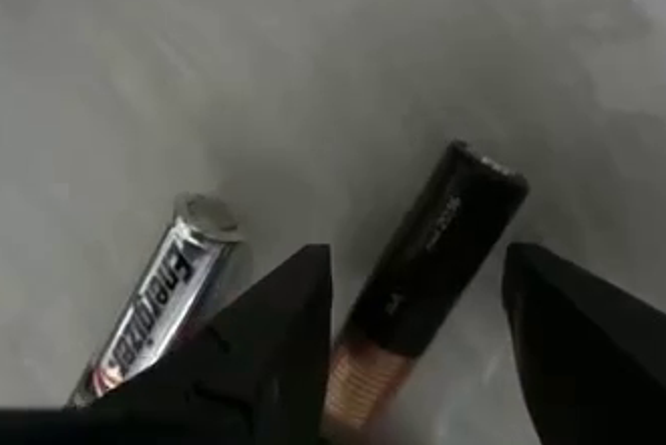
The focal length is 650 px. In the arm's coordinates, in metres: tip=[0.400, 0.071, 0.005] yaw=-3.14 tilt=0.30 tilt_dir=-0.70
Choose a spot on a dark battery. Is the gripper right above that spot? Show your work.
Dark battery: at (435, 246)
Going straight down, the gripper lands at: (414, 274)
Gap right in the picture ≈ 0.005 m
Gap up in the picture ≈ 0.010 m
Picture right, in the arm's axes = (cos(yaw), sin(yaw)) = (cos(-3.14), sin(-3.14)) = (-1.000, -0.002)
Picture up, in the arm's axes = (-sin(yaw), cos(yaw)) = (0.002, -1.000)
Move = gap right × picture right + gap up × picture up = 0.005 × (-1.000, -0.002) + 0.010 × (0.002, -1.000) = (-0.005, -0.010) m
Goal = tip + move = (0.400, 0.071) + (-0.005, -0.010) = (0.395, 0.061) m
Length of the move = √((-0.005)² + (-0.010)²) = 0.011 m
Lined up (within 0.02 m)? 0.011 < 0.02, so yes
